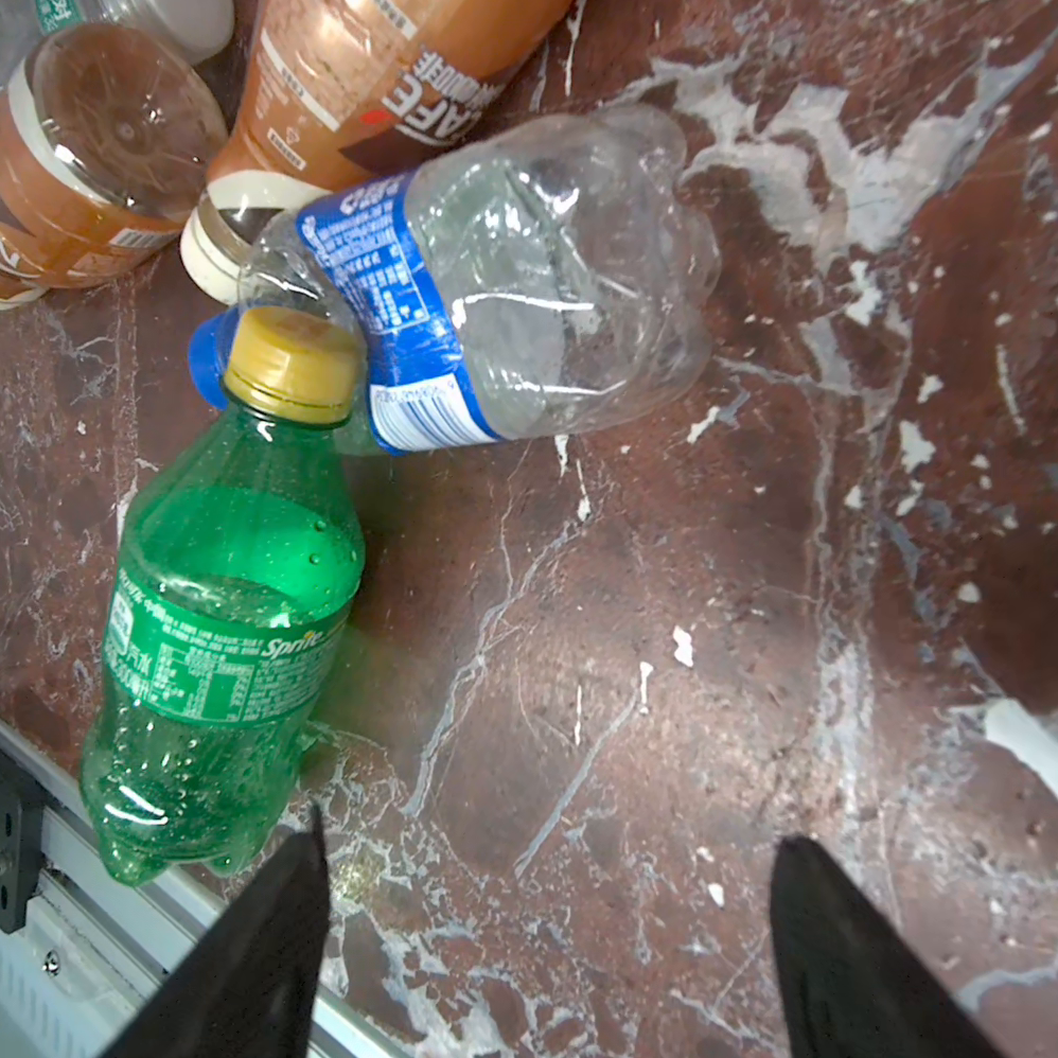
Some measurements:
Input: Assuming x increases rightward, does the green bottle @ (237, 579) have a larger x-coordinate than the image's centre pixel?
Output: no
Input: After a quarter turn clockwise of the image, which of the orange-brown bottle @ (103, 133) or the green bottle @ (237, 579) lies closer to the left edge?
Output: the green bottle
